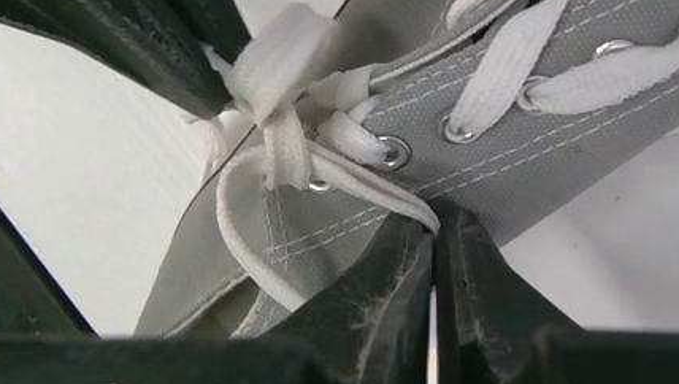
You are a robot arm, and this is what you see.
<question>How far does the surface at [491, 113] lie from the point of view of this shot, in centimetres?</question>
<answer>13.1 centimetres</answer>
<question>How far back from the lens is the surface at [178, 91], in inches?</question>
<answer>5.4 inches</answer>
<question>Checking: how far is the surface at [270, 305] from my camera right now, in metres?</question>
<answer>0.156 metres</answer>
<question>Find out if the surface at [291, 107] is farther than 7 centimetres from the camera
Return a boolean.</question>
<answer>True</answer>
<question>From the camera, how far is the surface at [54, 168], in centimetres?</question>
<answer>28.3 centimetres</answer>
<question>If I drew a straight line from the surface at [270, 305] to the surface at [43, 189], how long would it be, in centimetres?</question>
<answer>16.9 centimetres</answer>
